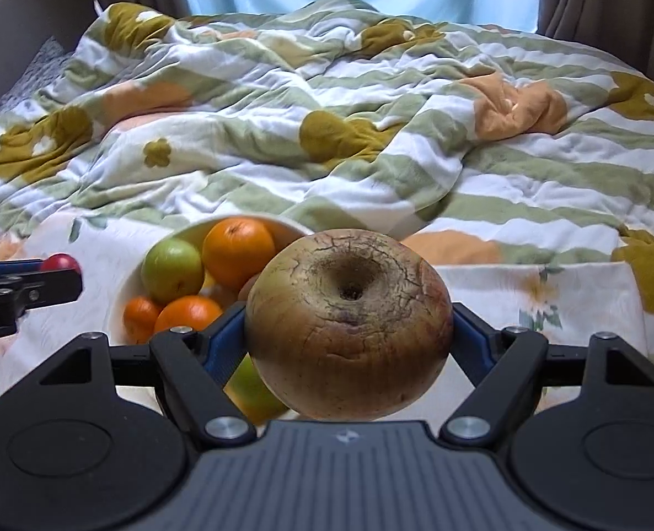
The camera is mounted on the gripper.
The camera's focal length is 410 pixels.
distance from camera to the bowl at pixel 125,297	0.31 meters
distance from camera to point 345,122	0.67 meters
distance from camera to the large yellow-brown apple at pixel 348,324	0.11 meters
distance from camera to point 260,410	0.24 meters
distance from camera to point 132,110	0.83 meters
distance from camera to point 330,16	0.97 meters
